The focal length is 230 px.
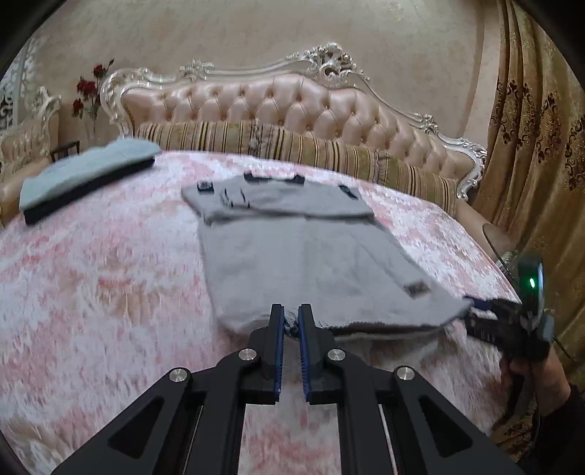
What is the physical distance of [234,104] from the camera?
33.13 inches

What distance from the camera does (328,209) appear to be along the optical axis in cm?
41.7

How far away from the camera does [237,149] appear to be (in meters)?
0.802

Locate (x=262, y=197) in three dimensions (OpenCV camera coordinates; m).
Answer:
(-0.046, -0.097, 0.387)

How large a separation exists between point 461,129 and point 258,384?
1830 millimetres

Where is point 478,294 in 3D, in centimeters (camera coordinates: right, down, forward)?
(39.0, 8.5, 33.8)

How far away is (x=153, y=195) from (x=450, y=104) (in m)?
1.734

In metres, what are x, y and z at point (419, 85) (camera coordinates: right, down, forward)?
(0.808, -1.040, 0.931)

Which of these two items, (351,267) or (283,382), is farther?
(351,267)

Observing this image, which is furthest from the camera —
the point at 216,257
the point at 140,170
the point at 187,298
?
the point at 140,170

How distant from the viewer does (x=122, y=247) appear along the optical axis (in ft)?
0.827

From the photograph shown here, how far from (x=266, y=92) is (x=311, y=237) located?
88.4 centimetres

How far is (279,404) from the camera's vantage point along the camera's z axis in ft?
0.526

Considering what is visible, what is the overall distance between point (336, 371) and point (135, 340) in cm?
19.8

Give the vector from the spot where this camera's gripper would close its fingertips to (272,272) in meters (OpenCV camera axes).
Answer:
(-0.020, -0.011, 0.139)

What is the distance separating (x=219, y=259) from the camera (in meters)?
0.271

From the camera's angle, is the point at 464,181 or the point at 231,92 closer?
the point at 231,92

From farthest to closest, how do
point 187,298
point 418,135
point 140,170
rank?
point 418,135 → point 140,170 → point 187,298

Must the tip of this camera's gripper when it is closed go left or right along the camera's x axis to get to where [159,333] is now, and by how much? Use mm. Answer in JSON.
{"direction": "left", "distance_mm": 126}

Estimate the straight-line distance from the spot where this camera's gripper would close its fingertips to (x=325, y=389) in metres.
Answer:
0.067

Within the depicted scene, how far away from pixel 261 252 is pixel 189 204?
0.574ft

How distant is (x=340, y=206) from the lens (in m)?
0.430

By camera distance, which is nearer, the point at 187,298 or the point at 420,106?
the point at 187,298

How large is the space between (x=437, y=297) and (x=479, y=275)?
0.916ft

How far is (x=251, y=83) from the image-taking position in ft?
2.767

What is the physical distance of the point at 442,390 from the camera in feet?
0.594

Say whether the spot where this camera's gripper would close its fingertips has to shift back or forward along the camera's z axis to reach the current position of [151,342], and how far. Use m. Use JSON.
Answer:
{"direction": "forward", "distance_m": 0.044}
